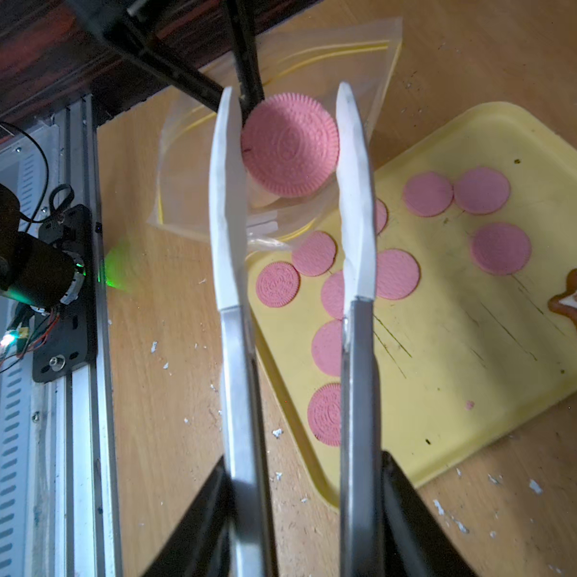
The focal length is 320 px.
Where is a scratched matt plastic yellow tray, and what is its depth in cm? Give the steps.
Location: (472, 341)
Edges: (418, 142), (571, 393)
Apparent span = √((571 - 418)² + (393 - 142)²) = 294 px
Real span ≈ 22.6 cm
Distance from the camera = focal length · real span / apparent span = 320 · 22.6 / 294 = 24.6 cm
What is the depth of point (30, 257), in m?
0.31
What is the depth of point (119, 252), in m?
0.38
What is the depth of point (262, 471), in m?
0.08
